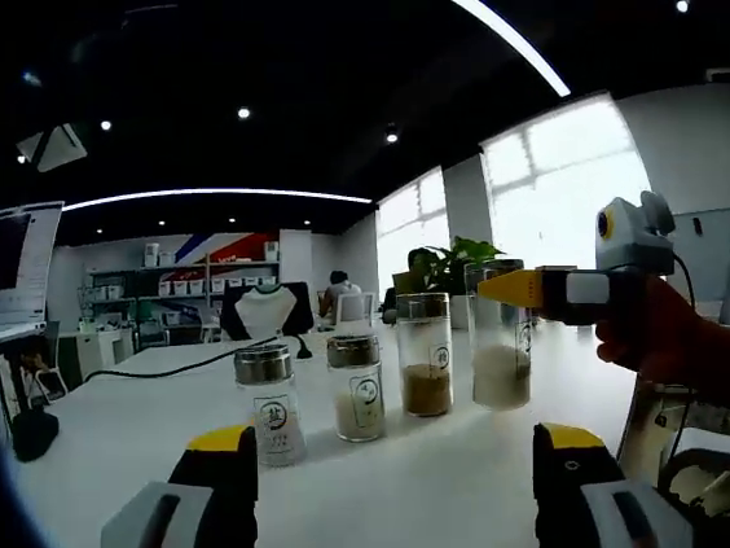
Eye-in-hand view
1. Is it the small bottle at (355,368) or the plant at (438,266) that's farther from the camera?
The plant.
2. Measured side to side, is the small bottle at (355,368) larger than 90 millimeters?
No.
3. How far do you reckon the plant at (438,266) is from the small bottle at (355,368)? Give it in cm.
88.5 centimeters.
